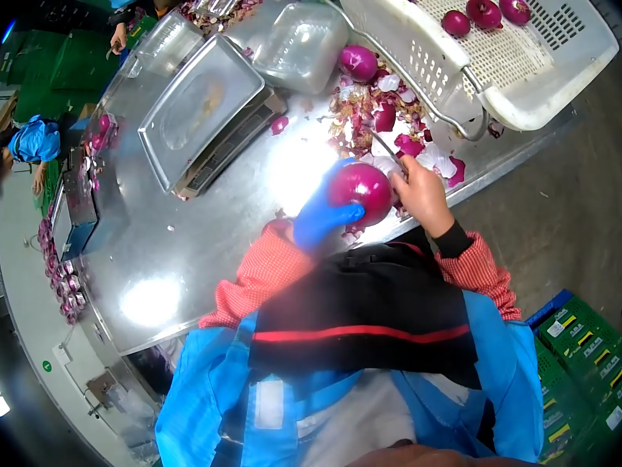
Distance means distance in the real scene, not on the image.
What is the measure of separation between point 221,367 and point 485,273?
339 mm

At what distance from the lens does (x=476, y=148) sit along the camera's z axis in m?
0.397

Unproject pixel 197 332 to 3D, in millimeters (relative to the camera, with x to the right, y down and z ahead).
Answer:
(-149, 130, 270)

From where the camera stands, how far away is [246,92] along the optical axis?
39.3 cm

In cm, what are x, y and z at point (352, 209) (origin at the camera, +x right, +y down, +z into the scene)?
(5.0, -2.9, 28.9)

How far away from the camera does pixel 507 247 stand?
1.014 metres

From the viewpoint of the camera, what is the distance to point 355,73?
0.382 metres

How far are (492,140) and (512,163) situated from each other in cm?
6.9

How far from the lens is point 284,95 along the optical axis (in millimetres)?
475

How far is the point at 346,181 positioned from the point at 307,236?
0.287 feet

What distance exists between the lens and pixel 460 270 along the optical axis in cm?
28.8

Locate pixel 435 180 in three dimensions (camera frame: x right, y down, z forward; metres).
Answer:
(0.189, -0.081, 0.321)

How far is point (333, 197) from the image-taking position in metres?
0.304

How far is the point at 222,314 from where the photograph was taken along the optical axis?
12.79 inches

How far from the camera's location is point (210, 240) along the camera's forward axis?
0.607 metres

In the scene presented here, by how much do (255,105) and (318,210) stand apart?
27.6 centimetres

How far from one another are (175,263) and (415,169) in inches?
27.82
